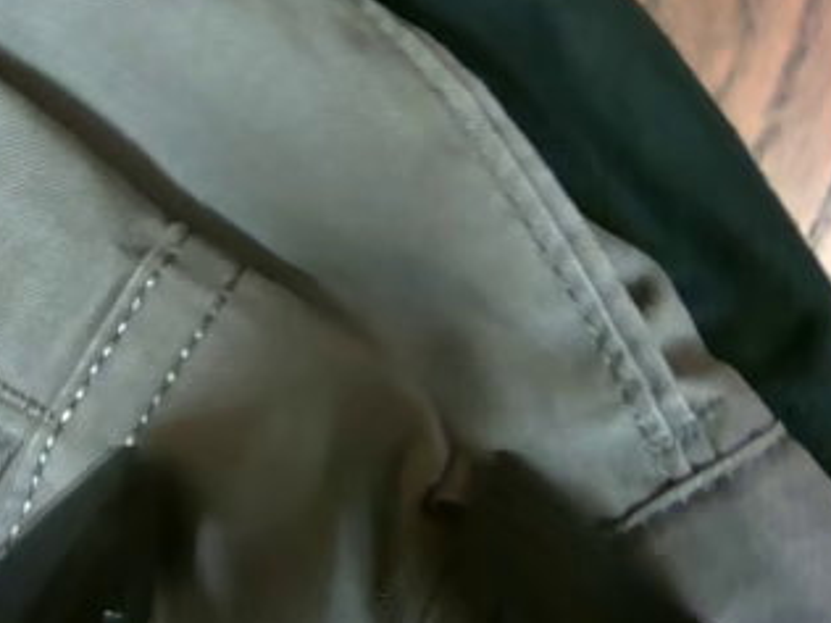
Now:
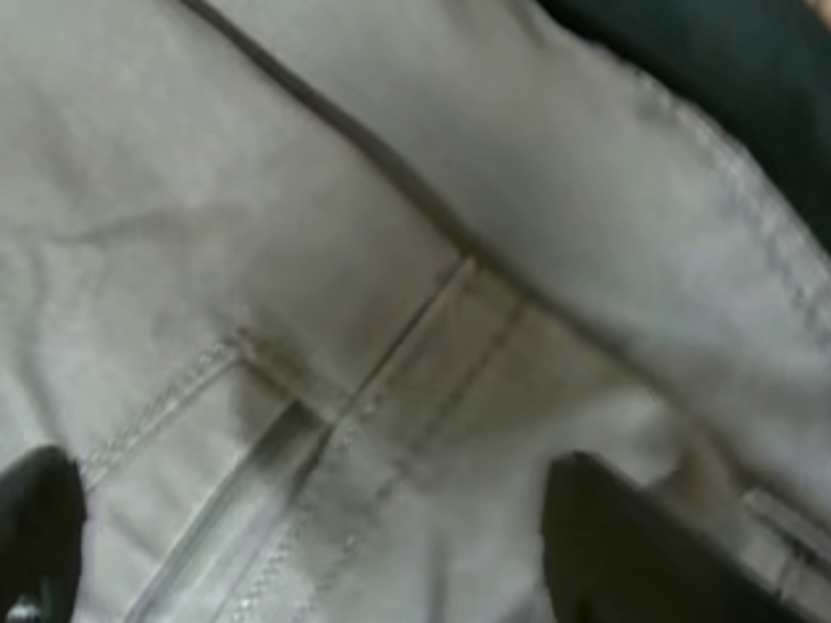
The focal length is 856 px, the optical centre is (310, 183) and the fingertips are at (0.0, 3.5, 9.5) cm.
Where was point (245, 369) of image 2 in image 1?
out of view
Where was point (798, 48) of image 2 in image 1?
out of view
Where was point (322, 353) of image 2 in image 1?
[4, 355]
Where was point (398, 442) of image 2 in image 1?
[99, 452]
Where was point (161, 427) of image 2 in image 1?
out of view
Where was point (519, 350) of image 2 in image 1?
[234, 331]
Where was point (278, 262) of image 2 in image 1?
out of view
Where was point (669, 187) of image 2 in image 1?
[392, 126]
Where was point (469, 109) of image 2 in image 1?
[151, 41]
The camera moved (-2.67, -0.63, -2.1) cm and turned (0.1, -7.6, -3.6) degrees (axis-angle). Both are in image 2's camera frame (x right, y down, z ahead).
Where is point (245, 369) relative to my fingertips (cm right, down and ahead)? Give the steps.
Match in image 1: out of view, so can't triangulate
Estimated depth ≈ 13.2 cm
Right of the camera = (x − centre x) × depth / focal length = (245 − 310) × 13.2 / 856 = -1.0 cm
Down from the camera = (y − centre y) × depth / focal length = (369 − 183) × 13.2 / 856 = 2.9 cm
From the fingertips = (right, down, depth) − fingertips = (-1.0, 2.9, 13.2) − (0.0, 3.5, 9.5) = (-1.0, -0.6, 3.7) cm
Between the fingers? no
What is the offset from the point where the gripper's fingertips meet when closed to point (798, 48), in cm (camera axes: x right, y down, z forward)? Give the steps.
Match in image 1: out of view, so can't triangulate
Estimated depth ≈ 11.6 cm
Right of the camera = (x − centre x) × depth / focal length = (798 − 310) × 11.6 / 856 = 6.6 cm
Down from the camera = (y − centre y) × depth / focal length = (48 − 183) × 11.6 / 856 = -1.8 cm
From the fingertips = (right, down, depth) − fingertips = (6.6, -1.8, 11.6) − (0.0, 3.5, 9.5) = (6.6, -5.3, 2.1) cm
Between the fingers? no
